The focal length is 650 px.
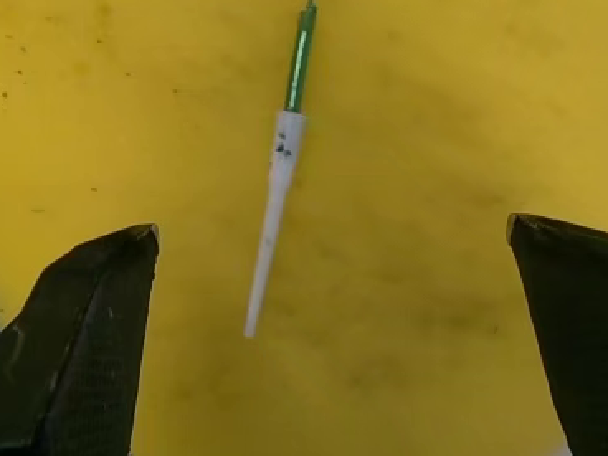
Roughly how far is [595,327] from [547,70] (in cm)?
7.8

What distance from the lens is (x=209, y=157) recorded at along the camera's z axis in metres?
0.130

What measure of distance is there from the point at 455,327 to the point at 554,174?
0.133 ft

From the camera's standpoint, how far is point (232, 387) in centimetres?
13.7

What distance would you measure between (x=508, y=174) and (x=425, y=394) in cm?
5.1

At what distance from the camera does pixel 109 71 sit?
12.5 centimetres

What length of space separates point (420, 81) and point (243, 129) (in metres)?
0.039

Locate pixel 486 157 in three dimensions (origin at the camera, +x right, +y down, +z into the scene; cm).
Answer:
(3.9, -1.5, 14.2)

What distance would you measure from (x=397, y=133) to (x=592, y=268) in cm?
6.2

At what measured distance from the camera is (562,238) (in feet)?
0.301

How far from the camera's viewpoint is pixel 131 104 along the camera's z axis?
12.7 centimetres

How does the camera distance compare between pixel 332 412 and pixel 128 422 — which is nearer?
pixel 128 422

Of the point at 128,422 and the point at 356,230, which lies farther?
the point at 356,230

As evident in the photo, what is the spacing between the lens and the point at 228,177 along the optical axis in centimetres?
13.2

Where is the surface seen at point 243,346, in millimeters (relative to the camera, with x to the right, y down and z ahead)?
(-13, 24, 137)

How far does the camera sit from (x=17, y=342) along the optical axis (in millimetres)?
69

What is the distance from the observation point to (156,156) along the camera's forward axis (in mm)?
129

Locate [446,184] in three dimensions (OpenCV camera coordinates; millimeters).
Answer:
(30, -9, 141)

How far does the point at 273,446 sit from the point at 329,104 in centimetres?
7.2

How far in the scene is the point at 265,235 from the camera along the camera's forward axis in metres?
0.134

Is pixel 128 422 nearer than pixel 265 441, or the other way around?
pixel 128 422
